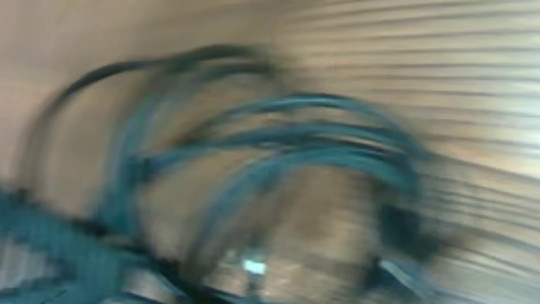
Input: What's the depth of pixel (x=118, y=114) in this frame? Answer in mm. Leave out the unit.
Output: 421
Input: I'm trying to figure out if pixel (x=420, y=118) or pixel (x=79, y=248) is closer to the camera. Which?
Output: pixel (x=79, y=248)
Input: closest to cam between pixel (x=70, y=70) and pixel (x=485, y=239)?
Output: pixel (x=485, y=239)
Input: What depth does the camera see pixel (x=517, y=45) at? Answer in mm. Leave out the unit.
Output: 254
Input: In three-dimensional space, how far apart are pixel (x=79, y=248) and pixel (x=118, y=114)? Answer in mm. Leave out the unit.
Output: 240
